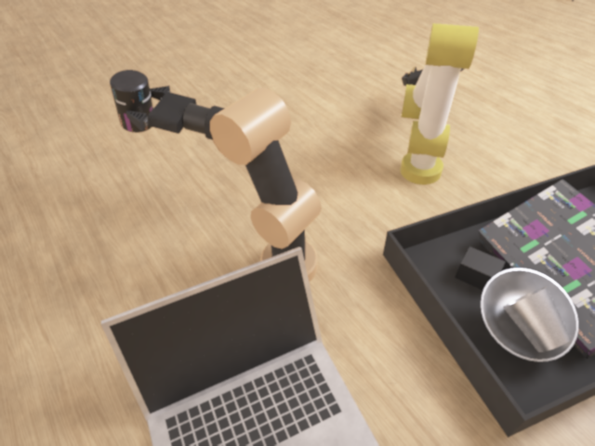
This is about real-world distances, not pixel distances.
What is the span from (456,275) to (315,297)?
291mm

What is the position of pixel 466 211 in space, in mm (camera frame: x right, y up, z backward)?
(363, 25, -932)

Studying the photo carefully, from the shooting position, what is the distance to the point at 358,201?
105.4cm

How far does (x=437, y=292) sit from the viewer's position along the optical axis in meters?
0.86

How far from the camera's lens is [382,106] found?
4.398ft

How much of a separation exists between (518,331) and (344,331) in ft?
1.00

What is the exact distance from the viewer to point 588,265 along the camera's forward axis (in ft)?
2.60

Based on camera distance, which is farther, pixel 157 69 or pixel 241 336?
pixel 157 69

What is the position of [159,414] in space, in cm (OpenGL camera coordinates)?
(-22.5, -31.2, -70.5)

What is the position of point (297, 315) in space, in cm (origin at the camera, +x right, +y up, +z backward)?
(0.1, -15.9, -74.7)

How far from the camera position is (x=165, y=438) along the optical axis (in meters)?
0.68

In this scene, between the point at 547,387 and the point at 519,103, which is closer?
the point at 547,387

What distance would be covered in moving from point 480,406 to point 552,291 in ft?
0.81

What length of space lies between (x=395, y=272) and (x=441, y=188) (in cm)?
30.2

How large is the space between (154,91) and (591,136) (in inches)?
45.80

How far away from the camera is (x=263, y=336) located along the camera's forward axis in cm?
73.4

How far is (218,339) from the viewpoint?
702 mm

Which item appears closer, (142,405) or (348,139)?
(142,405)

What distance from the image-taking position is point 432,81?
906 millimetres

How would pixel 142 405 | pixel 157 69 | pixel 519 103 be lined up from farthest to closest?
pixel 157 69 > pixel 519 103 > pixel 142 405

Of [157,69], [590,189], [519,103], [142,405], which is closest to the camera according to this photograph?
[142,405]

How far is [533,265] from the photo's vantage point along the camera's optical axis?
2.725ft

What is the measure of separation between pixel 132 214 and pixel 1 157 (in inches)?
19.17
